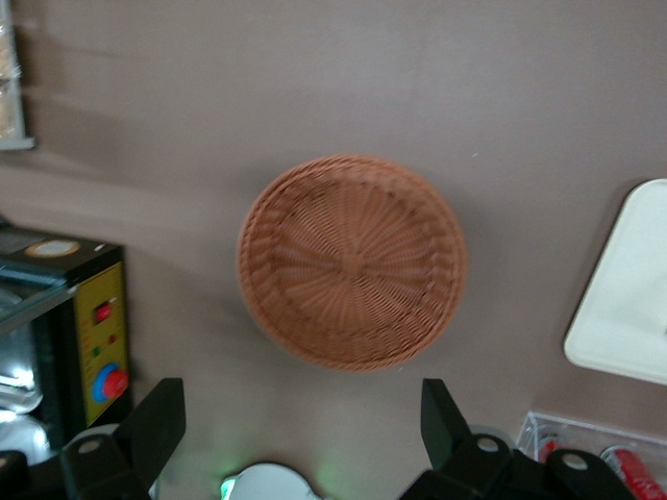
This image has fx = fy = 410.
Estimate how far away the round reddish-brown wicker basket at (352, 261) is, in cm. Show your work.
Real size ≈ 29.2 cm
Edges: (237, 263), (466, 263)
Size in pixels = 466 − 237 = 229 px
Depth = focal length × real size ÷ size in pixels = 410 × 29.2 ÷ 229 = 52.3 cm
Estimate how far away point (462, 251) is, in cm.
48.9
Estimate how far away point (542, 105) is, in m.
0.475
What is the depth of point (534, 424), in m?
0.606
